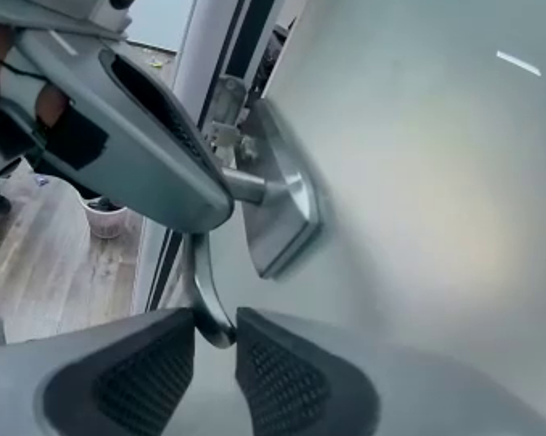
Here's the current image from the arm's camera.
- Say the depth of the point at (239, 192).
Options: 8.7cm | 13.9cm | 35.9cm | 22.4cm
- 13.9cm
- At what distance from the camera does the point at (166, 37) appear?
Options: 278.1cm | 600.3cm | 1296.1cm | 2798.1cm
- 278.1cm
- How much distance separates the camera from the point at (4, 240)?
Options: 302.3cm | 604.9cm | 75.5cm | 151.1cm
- 75.5cm
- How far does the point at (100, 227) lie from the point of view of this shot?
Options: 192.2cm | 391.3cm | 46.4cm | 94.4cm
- 94.4cm
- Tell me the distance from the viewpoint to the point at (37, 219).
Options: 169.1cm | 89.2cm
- 89.2cm
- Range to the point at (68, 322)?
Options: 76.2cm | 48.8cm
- 76.2cm
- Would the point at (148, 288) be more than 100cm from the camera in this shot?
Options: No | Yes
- No
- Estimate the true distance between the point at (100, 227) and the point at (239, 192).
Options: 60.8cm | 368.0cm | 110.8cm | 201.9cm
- 110.8cm
